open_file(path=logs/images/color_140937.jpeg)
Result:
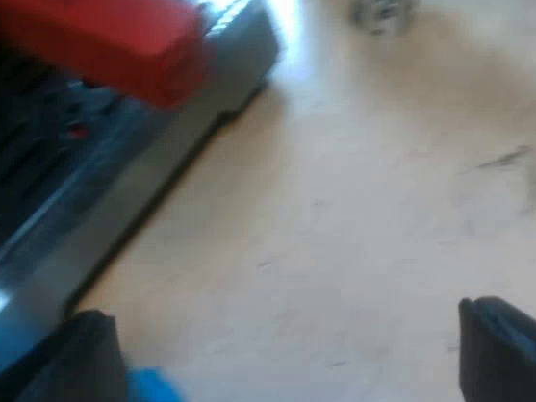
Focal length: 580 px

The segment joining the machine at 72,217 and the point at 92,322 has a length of 0.173 meters.
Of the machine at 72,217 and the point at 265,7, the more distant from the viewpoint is the point at 265,7.
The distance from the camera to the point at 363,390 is 0.269 meters.
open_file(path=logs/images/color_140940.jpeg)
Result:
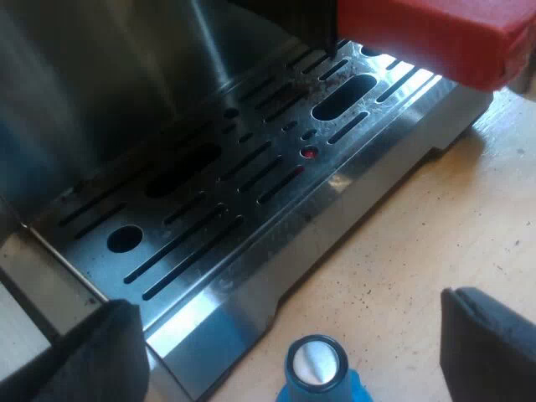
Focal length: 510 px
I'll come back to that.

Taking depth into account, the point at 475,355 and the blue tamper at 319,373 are 0.101 meters apart.
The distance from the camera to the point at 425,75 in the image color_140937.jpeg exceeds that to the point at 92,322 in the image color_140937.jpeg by 0.298 meters.
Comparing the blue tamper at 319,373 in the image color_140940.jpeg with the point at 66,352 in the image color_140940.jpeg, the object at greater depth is the blue tamper at 319,373 in the image color_140940.jpeg.
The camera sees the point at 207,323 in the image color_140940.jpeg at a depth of 0.239 meters.
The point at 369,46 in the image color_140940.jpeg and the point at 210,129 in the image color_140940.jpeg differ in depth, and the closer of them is the point at 369,46 in the image color_140940.jpeg.
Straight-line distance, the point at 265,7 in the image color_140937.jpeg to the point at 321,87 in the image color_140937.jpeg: 0.064 meters.
